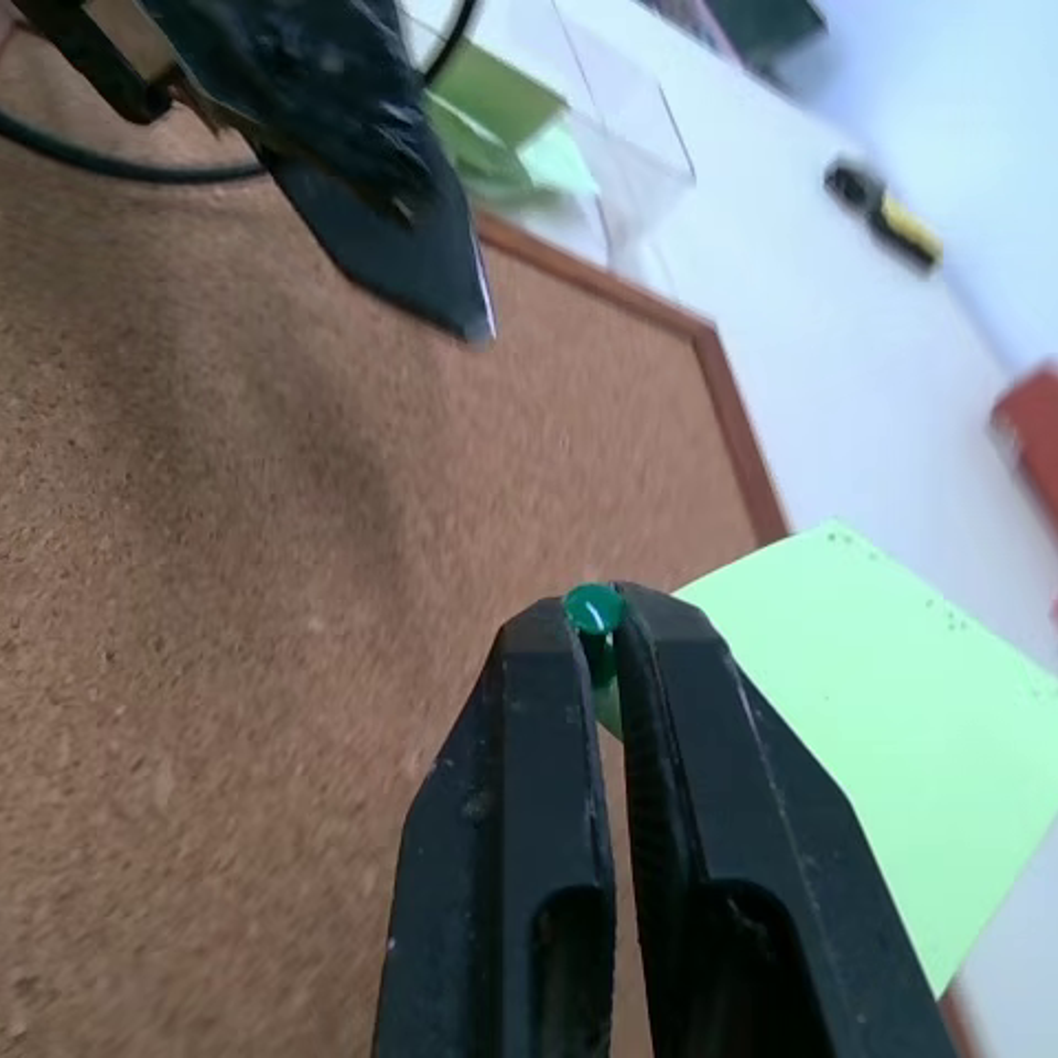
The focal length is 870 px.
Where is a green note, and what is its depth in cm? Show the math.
Location: (953, 743)
Edges: (812, 532), (1025, 862)
Size in pixels = sqrt((1025 - 812)^2 + (862 - 532)^2) = 393 px
Actual size ≈ 6.4 cm
Depth = focal length * actual size / size in pixels = 870 * 6.4 / 393 = 14.2 cm
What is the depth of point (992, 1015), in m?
0.258
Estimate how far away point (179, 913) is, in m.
0.137
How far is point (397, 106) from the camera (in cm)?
13.1
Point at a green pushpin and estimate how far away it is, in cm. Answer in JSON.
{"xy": [591, 607], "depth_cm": 9.5}
